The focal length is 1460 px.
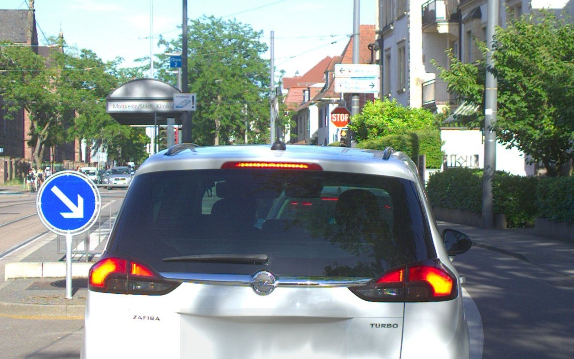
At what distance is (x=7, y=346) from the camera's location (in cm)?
1225

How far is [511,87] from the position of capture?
35.0 metres

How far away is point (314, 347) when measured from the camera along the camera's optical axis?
250 inches

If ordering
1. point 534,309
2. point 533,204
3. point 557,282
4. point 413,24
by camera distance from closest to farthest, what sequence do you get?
point 534,309 < point 557,282 < point 533,204 < point 413,24

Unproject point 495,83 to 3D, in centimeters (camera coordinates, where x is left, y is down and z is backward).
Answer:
(-520, -237, -3648)

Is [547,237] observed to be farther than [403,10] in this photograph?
No

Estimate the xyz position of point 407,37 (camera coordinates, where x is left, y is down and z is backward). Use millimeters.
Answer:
(-5908, -6883, -71457)

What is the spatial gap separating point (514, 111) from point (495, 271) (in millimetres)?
13755

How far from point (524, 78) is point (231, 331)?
2909 cm

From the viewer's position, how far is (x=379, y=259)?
6.23 meters

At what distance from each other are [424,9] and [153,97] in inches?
1471

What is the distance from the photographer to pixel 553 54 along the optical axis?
1345 inches

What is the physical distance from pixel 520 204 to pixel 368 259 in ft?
93.5

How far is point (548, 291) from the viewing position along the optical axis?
18.8 metres

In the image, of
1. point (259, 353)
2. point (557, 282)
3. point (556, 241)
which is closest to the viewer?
point (259, 353)

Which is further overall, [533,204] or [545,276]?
[533,204]

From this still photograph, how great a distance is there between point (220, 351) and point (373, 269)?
758 mm

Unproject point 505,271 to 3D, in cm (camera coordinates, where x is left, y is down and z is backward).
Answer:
(-328, 137, -2195)

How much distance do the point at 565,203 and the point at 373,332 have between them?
78.9ft

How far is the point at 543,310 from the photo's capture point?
16.2m

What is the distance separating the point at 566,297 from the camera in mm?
18042

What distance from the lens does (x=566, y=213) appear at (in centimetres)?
2958

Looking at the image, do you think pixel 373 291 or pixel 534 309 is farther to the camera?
pixel 534 309
